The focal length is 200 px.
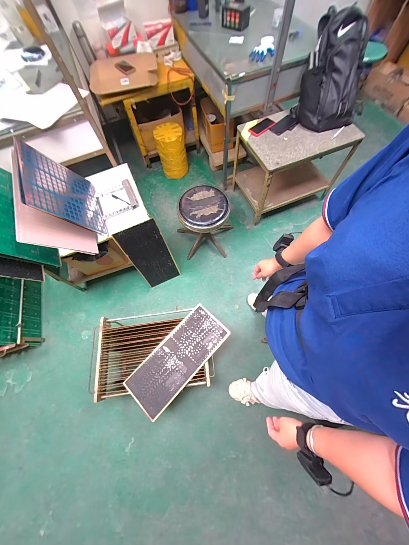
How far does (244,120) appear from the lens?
1245 millimetres

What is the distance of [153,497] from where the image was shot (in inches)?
37.62

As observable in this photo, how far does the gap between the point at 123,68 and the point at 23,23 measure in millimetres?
508

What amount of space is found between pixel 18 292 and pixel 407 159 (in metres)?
1.697

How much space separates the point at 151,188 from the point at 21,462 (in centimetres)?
188.1

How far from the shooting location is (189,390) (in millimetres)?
1113

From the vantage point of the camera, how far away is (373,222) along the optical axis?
209mm

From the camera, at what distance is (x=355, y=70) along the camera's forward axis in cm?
102.4

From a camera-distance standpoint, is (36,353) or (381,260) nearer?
(381,260)

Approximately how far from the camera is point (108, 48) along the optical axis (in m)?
1.337

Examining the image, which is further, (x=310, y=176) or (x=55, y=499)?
(x=310, y=176)

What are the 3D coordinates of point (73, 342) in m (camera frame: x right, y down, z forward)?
(-0.825, 0.439, 1.260)

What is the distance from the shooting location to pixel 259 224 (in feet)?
4.912

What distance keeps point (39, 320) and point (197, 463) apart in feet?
4.134

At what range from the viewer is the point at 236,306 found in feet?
4.253

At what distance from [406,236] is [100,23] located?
2034 mm

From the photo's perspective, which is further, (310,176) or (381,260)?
(310,176)

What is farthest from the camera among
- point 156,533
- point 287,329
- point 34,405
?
point 34,405

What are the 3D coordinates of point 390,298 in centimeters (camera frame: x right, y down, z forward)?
(16.8, 2.3, 18.1)

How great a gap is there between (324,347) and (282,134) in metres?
1.314

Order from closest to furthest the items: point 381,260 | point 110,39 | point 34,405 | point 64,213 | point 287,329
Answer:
point 381,260
point 287,329
point 64,213
point 34,405
point 110,39

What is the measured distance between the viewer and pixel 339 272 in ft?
0.744

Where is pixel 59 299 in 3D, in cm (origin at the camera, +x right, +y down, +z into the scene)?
(-99.3, 18.3, 137.0)
